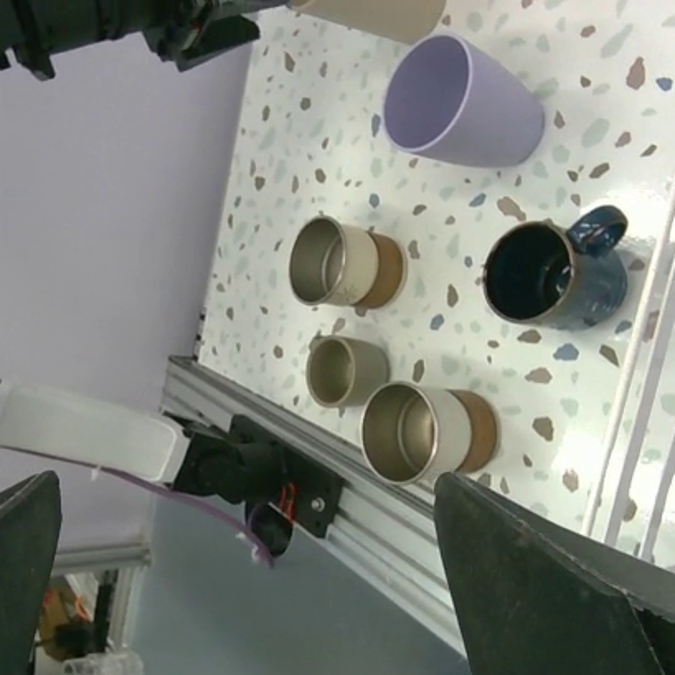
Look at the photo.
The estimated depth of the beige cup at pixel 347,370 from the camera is 62.4 centimeters.
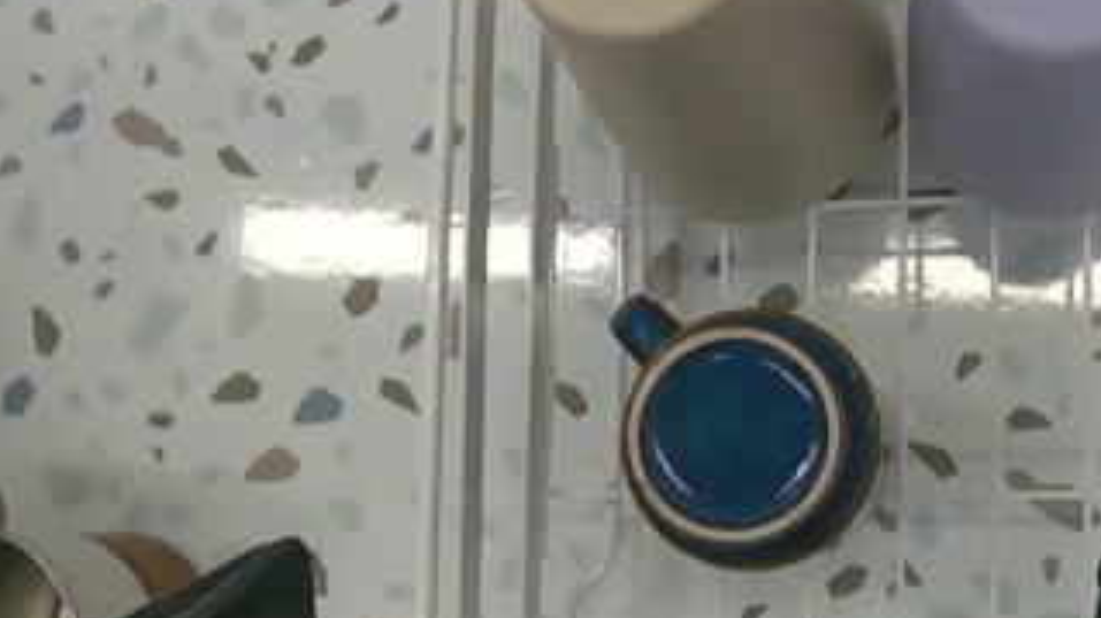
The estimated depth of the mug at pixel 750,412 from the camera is 31.6 centimeters.
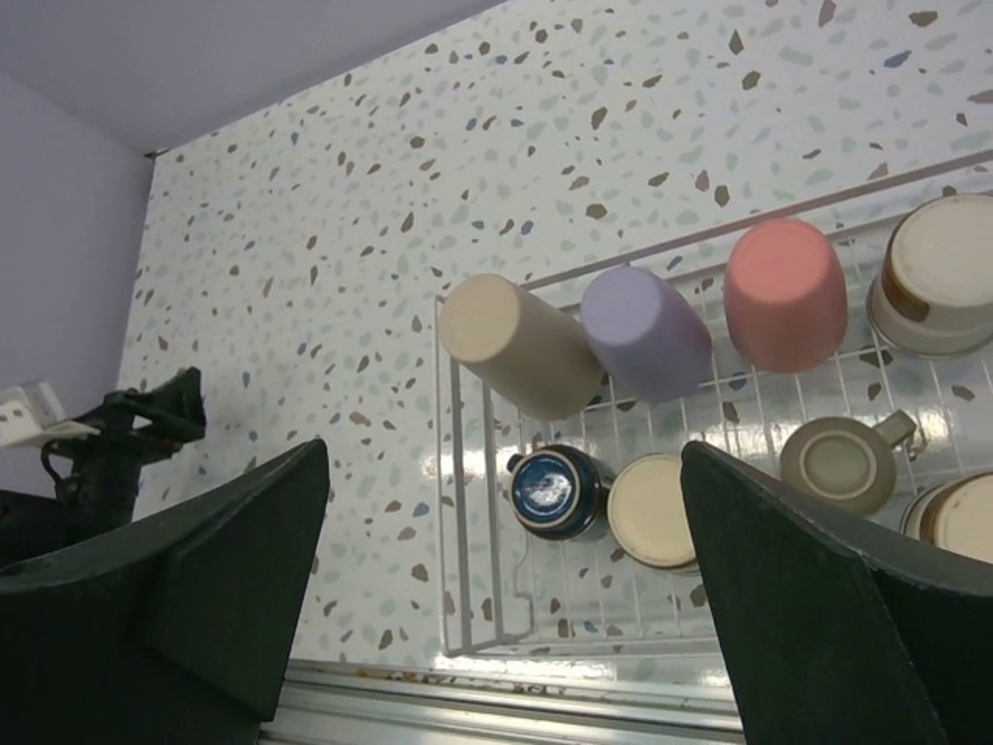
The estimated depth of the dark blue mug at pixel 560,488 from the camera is 39.0 centimeters.
